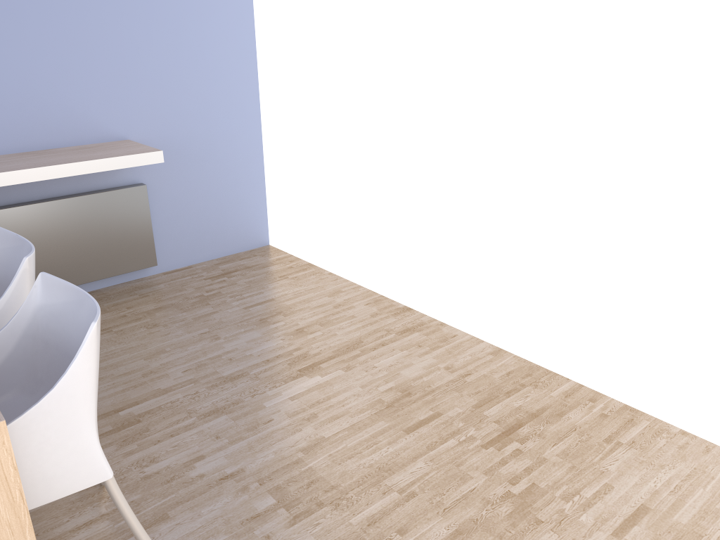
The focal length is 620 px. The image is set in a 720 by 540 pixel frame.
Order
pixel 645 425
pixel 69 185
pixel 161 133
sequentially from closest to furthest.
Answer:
pixel 645 425, pixel 69 185, pixel 161 133

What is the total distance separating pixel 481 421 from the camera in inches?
95.1

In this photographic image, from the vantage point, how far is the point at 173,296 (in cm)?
357

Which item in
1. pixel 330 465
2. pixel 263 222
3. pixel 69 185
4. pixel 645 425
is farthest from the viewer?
pixel 263 222

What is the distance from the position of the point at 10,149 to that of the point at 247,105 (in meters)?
1.40

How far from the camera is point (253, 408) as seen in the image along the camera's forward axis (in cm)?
252

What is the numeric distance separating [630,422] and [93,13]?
3.22m

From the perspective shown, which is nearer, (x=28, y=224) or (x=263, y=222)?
(x=28, y=224)

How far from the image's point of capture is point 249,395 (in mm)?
2603

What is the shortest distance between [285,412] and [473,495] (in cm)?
82

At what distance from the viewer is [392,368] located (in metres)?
2.80

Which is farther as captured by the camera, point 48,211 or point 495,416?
point 48,211

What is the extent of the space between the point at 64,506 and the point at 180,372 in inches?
33.3

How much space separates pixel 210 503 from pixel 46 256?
1.99 metres

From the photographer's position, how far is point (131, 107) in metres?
3.51

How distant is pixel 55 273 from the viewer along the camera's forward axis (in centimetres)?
341

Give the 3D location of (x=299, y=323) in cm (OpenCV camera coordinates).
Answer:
(-32, 28, 323)

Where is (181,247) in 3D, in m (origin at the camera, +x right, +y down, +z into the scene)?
(-1.13, -0.14, 3.95)

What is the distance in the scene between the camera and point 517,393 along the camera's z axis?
8.52ft

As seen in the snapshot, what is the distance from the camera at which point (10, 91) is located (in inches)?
123

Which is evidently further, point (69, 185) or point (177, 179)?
point (177, 179)

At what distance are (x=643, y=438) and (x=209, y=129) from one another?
2.92 m

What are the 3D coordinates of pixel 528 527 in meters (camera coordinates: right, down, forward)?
(0.51, 0.79, 1.91)
